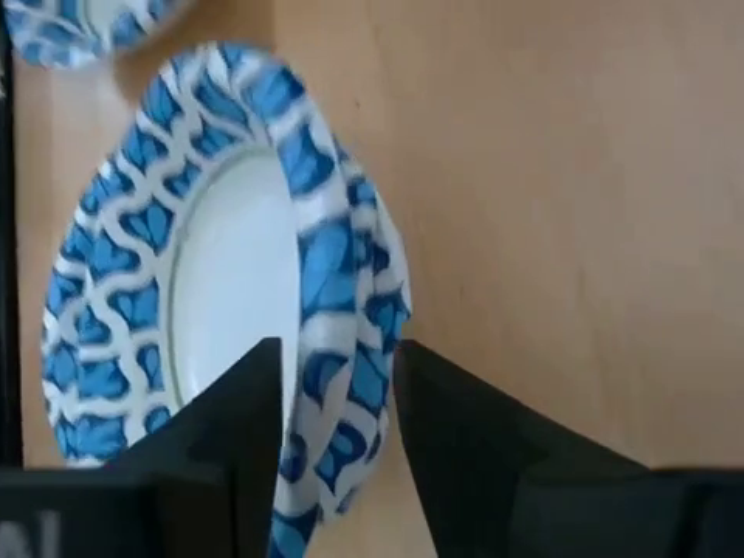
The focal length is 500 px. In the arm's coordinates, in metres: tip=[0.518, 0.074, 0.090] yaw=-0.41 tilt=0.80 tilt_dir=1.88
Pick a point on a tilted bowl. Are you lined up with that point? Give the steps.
Tilted bowl: pixel (341, 334)
Where the gripper would land if it went straight down: (351, 365)
Gap right in the picture ≈ 0.004 m
Gap up in the picture ≈ 0.005 m
Picture right, in the arm's axes = (cos(yaw), sin(yaw)) = (cos(-0.41), sin(-0.41)) = (0.917, -0.399)
Picture up, in the arm's axes = (-sin(yaw), cos(yaw)) = (0.399, 0.917)
Move = gap right × picture right + gap up × picture up = 0.004 × (0.917, -0.399) + 0.005 × (0.399, 0.917) = (0.006, 0.003) m
Goal = tip + move = (0.518, 0.074) + (0.006, 0.003) = (0.524, 0.077) m
Distance to move = √(0.006² + 0.003²) = 0.007 m
Lined up (within 0.02 m)? 0.007 < 0.02, so yes
